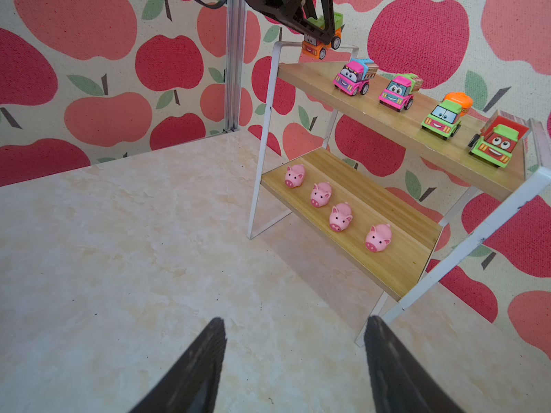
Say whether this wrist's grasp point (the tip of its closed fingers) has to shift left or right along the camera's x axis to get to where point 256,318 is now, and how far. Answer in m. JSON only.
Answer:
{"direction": "left", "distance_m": 0.038}

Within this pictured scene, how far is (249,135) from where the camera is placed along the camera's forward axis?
836 millimetres

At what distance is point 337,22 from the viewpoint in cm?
25.1

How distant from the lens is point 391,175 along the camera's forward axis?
0.537 metres

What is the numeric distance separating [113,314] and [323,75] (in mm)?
454

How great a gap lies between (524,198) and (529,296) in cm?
44.0

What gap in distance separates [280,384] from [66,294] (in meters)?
0.355

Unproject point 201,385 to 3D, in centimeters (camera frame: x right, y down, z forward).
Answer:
(-2.3, 5.2, 7.7)

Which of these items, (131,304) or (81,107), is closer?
(131,304)

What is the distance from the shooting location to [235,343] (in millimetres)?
380

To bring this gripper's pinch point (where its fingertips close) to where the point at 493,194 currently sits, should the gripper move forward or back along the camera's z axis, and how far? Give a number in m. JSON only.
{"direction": "forward", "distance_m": 0.088}

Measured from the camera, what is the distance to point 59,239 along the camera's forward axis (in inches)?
17.92

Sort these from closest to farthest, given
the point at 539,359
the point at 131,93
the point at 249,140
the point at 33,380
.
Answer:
the point at 33,380
the point at 539,359
the point at 131,93
the point at 249,140

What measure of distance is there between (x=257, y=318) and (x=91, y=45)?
63.0 centimetres

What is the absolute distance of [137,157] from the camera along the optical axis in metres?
0.643

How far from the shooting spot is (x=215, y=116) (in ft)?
2.753

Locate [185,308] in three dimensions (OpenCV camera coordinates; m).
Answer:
(-0.148, 0.157, 0.406)

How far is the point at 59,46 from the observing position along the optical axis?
48.9 centimetres

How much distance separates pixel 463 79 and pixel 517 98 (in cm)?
8.9

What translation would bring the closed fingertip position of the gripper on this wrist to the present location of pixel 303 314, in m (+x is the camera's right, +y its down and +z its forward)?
(0.047, 0.137, 0.331)

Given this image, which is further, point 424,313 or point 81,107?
point 81,107

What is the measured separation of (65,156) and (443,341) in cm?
92.4

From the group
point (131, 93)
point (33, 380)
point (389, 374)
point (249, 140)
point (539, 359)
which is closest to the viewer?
point (389, 374)

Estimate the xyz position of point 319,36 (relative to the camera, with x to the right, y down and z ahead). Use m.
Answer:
(0.048, -0.172, 0.239)

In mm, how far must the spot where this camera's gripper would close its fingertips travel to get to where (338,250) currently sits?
261

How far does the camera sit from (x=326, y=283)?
0.477 m

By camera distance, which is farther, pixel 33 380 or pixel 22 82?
pixel 22 82
